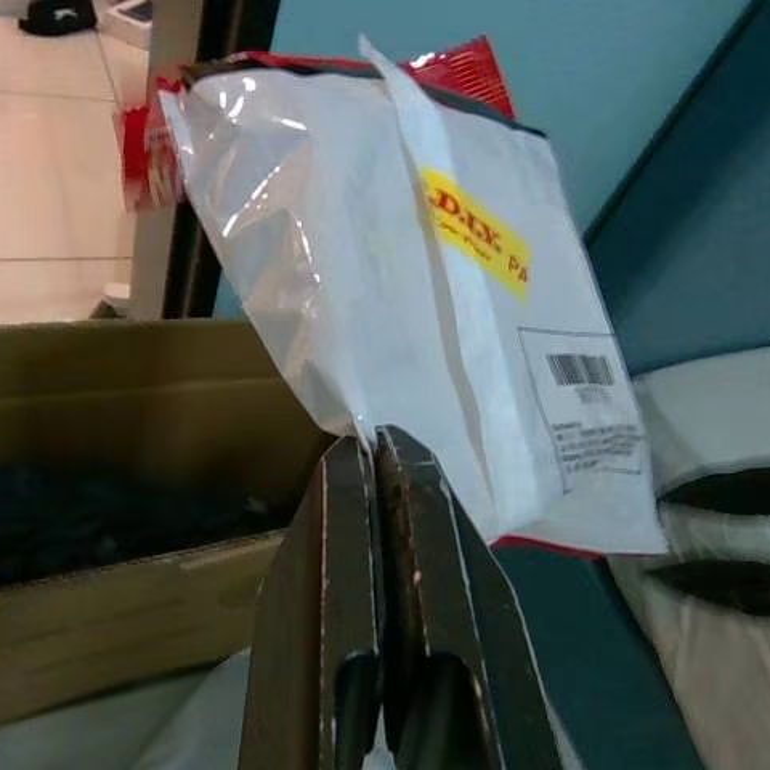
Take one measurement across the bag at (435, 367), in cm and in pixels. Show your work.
True size: about 10.0 cm
Edge pixels: (336, 75), (494, 539)
Size in pixels = sqrt((494 - 336)^2 + (539 - 75)^2) = 490 px
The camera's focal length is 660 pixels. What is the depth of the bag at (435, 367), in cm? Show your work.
Distance = focal length * true size / size in pixels = 660 * 10.0 / 490 = 13.5 cm
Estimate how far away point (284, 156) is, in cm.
12.2
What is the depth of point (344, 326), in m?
0.115
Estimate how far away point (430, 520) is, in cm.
7.9
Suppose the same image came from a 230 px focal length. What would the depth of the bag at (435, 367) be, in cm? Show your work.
Distance = focal length * true size / size in pixels = 230 * 10.0 / 490 = 4.7 cm
